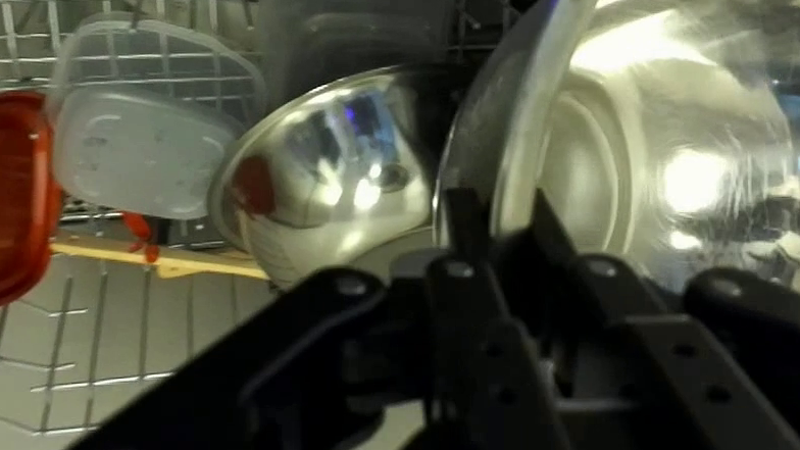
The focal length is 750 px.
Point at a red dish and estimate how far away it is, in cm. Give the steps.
Location: (5, 198)
Endpoints: (4, 304), (14, 91)
Span in pixels = √((14 - 4)² + (304 - 91)²) = 213 px
True span ≈ 16.2 cm
Distance = focal length × true span / span in pixels = 750 × 16.2 / 213 = 57.0 cm
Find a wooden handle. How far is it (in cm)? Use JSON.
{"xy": [153, 256], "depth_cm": 65.6}
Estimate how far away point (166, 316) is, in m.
0.766
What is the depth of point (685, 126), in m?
0.237
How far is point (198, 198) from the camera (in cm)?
60.9
